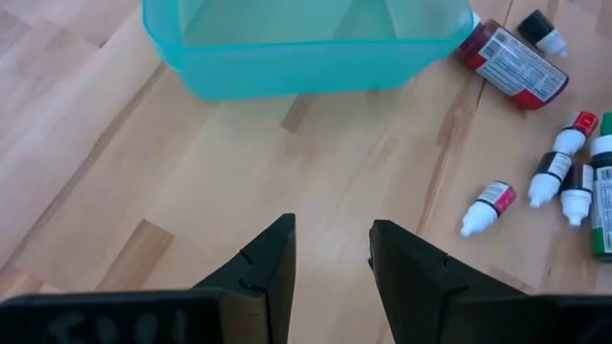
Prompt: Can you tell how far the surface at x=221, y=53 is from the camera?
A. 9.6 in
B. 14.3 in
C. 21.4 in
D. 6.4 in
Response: D

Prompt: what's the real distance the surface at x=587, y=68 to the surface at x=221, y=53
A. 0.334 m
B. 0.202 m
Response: A

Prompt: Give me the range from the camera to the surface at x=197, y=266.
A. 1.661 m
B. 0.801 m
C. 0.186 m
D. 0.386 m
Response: C

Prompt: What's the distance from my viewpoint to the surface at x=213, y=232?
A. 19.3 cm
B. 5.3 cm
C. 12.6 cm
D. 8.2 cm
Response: A

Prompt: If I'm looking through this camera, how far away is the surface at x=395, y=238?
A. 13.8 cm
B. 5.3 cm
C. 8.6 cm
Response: C

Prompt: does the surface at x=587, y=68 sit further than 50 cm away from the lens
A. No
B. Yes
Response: A

